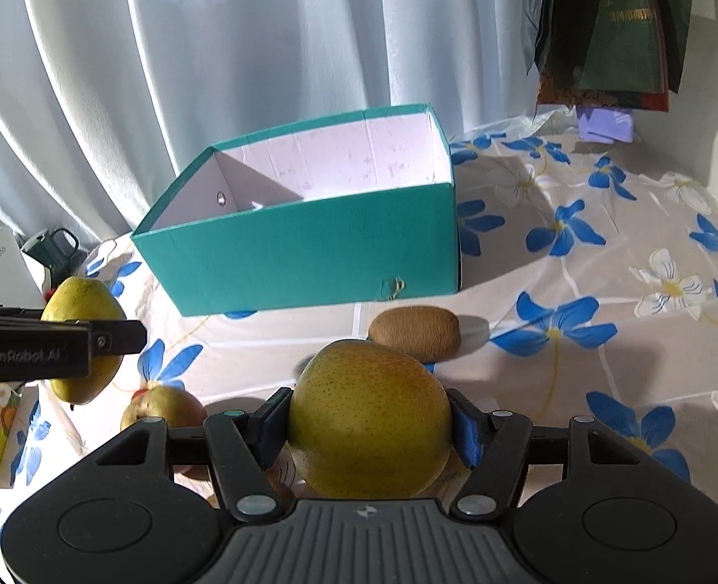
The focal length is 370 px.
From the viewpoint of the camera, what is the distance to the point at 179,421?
0.715ft

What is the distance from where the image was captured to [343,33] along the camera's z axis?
0.428m

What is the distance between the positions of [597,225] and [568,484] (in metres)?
0.373

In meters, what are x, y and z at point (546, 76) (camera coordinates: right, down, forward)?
(0.220, -0.258, 0.350)

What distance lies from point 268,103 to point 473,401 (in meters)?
0.477

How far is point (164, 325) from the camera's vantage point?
14.51 inches

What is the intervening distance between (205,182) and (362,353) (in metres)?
0.403

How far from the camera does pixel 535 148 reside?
0.490 meters

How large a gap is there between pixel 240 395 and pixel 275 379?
3.2 cm

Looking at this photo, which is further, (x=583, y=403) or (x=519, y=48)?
(x=519, y=48)

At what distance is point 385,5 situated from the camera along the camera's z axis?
0.407m

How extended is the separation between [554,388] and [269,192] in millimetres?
416

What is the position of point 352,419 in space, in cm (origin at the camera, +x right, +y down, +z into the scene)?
(-0.2, 3.5, 9.9)

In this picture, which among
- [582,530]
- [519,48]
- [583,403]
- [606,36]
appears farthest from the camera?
[519,48]

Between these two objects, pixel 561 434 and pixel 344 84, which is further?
pixel 344 84

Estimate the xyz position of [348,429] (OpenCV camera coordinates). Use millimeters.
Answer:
(-3, 38, 99)

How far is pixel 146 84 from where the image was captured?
1.323 ft

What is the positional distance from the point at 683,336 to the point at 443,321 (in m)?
0.220

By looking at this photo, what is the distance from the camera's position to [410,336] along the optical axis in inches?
10.14

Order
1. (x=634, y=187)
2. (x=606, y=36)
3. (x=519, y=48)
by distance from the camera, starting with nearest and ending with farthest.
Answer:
(x=606, y=36) < (x=634, y=187) < (x=519, y=48)

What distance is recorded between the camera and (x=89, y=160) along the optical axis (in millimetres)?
445

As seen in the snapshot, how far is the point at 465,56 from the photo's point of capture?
45.9 cm

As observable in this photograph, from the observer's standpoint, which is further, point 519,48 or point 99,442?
point 519,48
